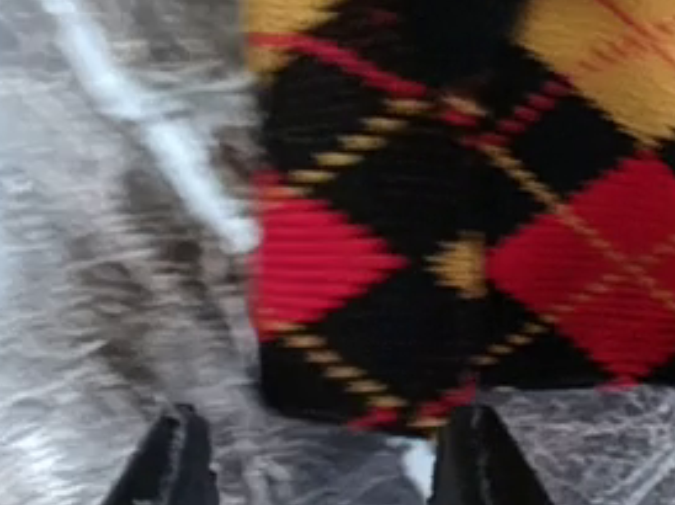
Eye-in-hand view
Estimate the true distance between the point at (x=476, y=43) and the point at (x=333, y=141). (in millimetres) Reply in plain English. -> Estimated: 25 millimetres.
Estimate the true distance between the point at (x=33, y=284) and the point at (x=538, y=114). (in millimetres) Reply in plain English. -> Estimated: 83 millimetres.
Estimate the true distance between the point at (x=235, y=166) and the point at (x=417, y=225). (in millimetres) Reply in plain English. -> Estimated: 34 millimetres.
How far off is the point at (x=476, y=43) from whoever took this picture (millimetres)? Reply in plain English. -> 114 millimetres, roughly.
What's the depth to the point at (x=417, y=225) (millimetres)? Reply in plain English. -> Approximately 112 millimetres.
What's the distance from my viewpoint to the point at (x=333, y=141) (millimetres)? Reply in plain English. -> Roughly 111 millimetres from the viewpoint.
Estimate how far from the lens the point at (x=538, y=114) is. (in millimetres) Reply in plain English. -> That's 128 millimetres.
